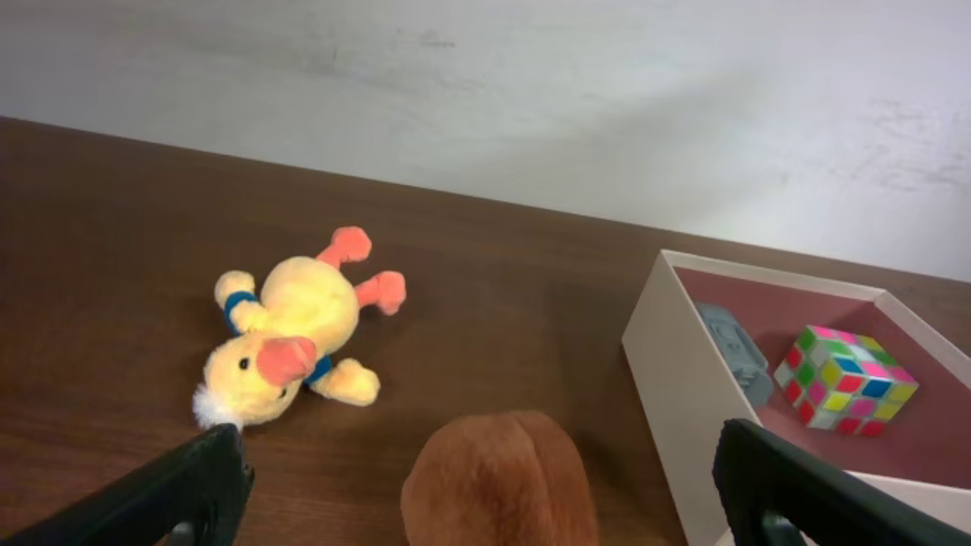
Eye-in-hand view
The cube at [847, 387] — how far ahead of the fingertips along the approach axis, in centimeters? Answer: 20.5 cm in the pointing direction.
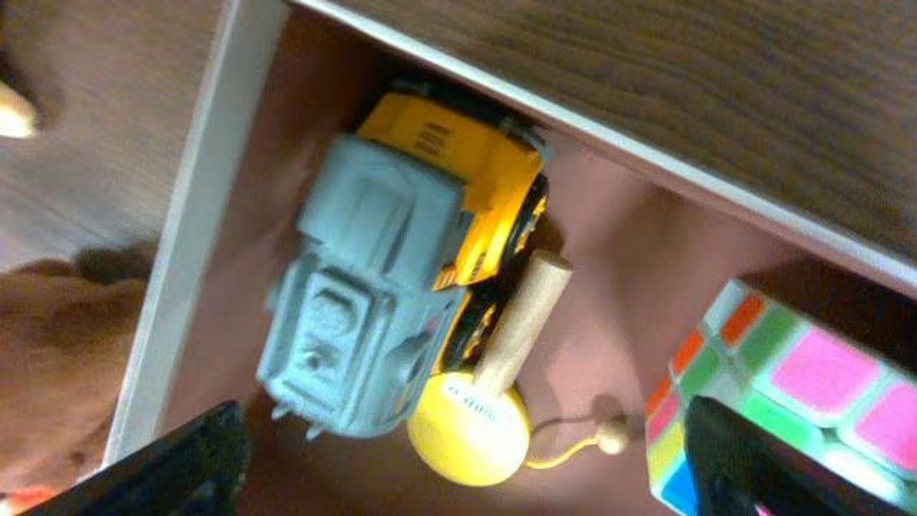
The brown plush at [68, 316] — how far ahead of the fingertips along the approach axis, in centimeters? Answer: 10.3 cm in the pointing direction.
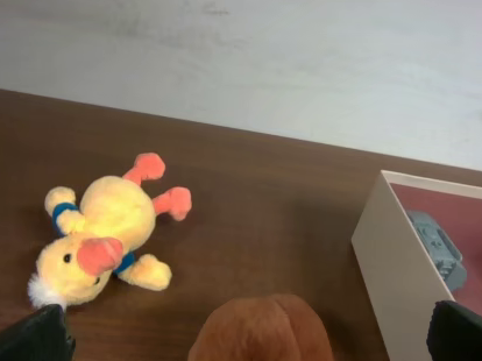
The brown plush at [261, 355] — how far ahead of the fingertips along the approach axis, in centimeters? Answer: 6.2 cm in the pointing direction.
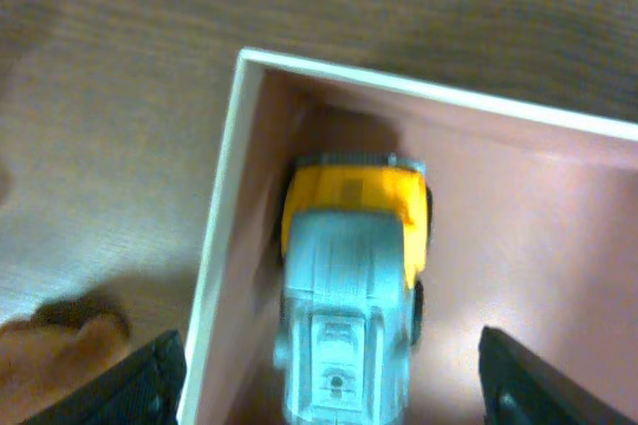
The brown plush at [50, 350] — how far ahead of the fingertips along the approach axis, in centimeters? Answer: 7.6 cm in the pointing direction.
